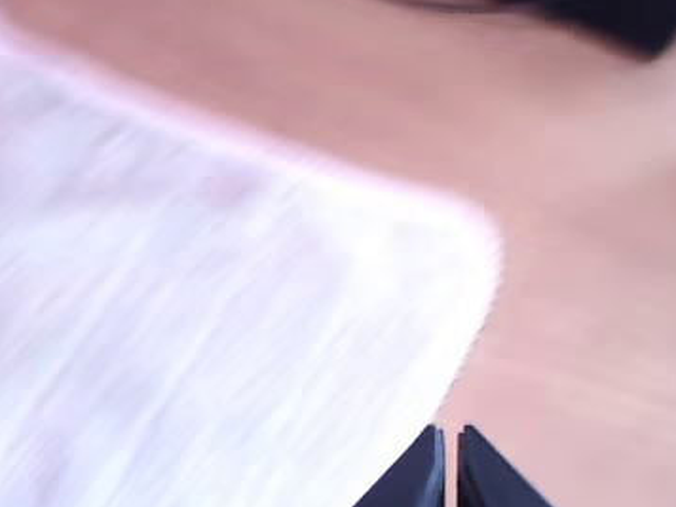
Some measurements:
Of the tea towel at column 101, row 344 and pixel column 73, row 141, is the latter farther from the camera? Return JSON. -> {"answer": true}
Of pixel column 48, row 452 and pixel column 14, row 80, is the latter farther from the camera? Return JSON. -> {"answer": true}
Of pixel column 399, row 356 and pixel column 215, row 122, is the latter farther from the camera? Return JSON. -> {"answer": true}
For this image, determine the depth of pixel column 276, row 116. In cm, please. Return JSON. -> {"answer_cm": 38.8}
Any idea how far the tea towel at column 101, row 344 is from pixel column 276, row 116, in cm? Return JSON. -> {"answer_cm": 12.7}
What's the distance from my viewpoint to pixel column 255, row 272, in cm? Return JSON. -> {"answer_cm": 33.8}
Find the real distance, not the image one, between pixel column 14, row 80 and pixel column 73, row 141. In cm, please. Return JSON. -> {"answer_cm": 5.1}
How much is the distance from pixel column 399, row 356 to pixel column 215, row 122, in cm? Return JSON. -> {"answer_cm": 14.4}
